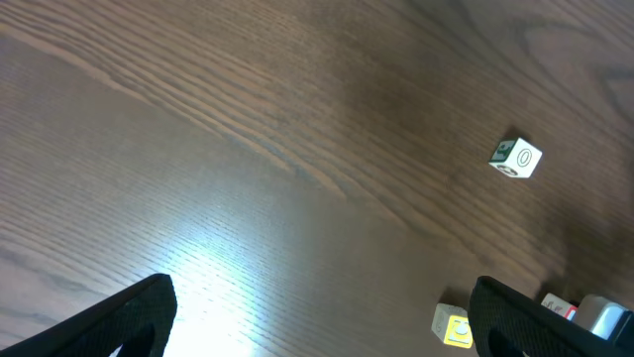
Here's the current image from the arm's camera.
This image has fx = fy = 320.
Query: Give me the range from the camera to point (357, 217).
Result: 13.3in.
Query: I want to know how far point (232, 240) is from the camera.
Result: 12.8in.
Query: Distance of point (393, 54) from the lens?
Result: 13.3in.
